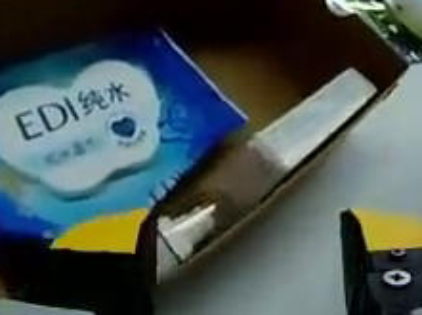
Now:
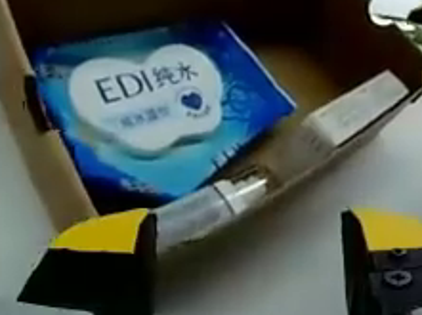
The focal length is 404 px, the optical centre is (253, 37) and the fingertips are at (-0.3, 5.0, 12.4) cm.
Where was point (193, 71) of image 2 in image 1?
[126, 91]
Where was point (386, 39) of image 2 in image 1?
[348, 29]
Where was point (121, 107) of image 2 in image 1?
[43, 144]
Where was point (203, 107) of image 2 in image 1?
[137, 133]
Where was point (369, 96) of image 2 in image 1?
[328, 102]
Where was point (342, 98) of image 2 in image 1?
[297, 108]
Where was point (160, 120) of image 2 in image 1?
[89, 153]
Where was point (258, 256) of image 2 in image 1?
[213, 292]
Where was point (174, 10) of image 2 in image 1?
[103, 22]
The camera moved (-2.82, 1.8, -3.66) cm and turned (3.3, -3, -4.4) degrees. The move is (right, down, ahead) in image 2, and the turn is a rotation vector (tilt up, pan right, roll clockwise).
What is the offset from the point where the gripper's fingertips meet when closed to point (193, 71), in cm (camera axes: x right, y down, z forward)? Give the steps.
Match in image 1: (126, 91)
Lens distortion: too large to triangulate
Estimated depth ≈ 28.3 cm
Right of the camera = (x − centre x) × depth ÷ focal length = (193 − 253) × 28.3 ÷ 404 = -4.2 cm
Down from the camera = (y − centre y) × depth ÷ focal length = (71 − 37) × 28.3 ÷ 404 = 2.4 cm
From the fingertips = (right, down, depth) − fingertips = (-4.2, 2.4, 28.3) − (-0.3, 5.0, 12.4) = (-3.9, -2.6, 15.9) cm
Between the fingers? no
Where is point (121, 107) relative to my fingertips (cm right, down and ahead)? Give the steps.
Match in image 1: (43, 144)
Lens distortion: too large to triangulate
Estimated depth ≈ 23.2 cm
Right of the camera ≈ -8.0 cm
Down from the camera ≈ 4.2 cm
From the fingertips = (right, down, depth) − fingertips = (-8.0, 4.2, 23.2) − (-0.3, 5.0, 12.4) = (-7.7, -0.8, 10.8) cm
Between the fingers? no
